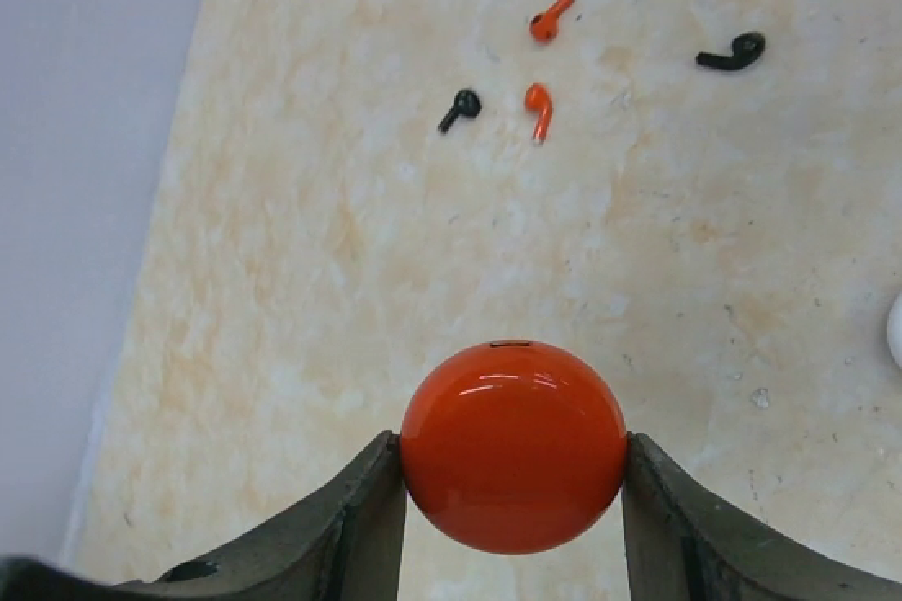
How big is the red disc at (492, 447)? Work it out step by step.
True span ~ 4.5 cm
Opposite edges: (402, 447), (625, 447)
Span in the image = 625 - 402 = 223 px
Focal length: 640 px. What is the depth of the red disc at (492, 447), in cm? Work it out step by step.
Depth = focal length * true span / span in the image = 640 * 4.5 / 223 = 12.9 cm
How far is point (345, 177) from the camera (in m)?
0.439
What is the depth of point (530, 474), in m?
0.128
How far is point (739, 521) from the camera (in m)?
0.091
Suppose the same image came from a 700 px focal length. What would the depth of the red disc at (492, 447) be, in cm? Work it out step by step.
Depth = focal length * true span / span in the image = 700 * 4.5 / 223 = 14.1 cm
